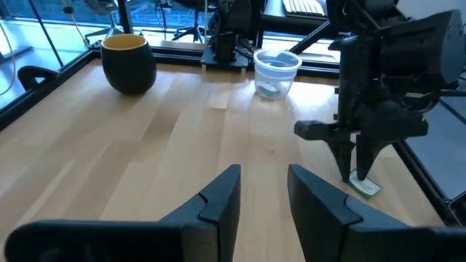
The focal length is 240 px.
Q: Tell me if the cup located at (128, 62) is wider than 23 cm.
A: nope
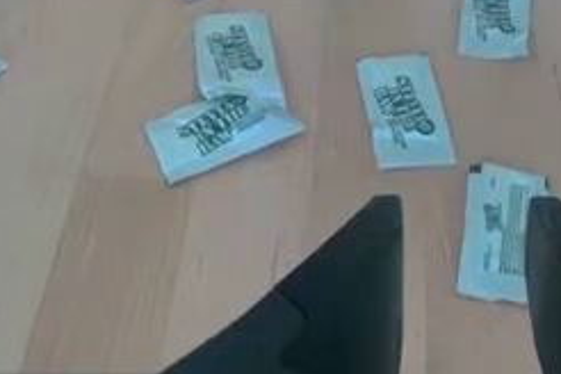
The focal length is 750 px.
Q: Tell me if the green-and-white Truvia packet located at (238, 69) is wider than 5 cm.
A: nope
